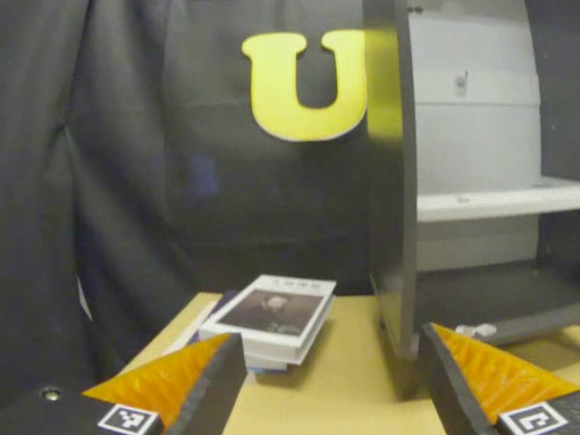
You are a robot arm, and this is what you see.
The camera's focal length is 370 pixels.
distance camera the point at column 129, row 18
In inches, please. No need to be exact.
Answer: ~32in
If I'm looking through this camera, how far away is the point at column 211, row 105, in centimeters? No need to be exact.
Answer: ~84cm
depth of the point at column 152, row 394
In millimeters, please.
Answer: ~102mm
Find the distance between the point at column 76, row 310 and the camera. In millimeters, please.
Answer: ~794mm
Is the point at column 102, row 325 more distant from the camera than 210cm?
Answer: no
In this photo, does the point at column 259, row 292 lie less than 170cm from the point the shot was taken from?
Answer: yes
